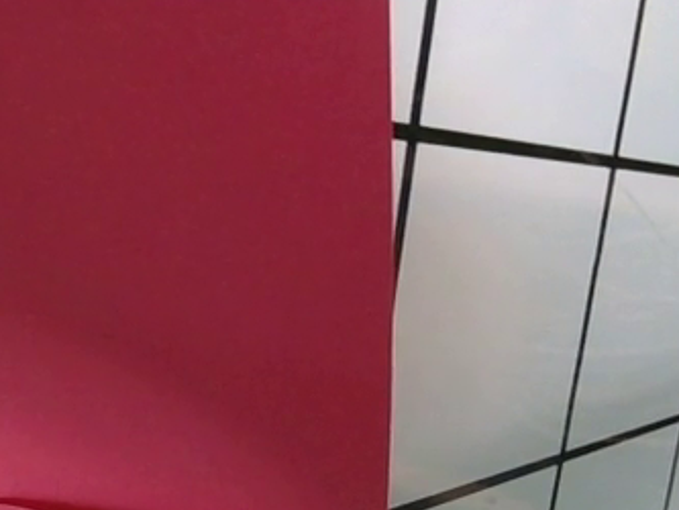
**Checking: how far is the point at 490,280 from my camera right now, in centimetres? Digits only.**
22.8

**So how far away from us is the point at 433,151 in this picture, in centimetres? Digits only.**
20.1

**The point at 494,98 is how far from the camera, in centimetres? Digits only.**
21.4

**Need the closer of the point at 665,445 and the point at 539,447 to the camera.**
point at 539,447

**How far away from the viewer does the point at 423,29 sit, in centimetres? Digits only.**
19.0

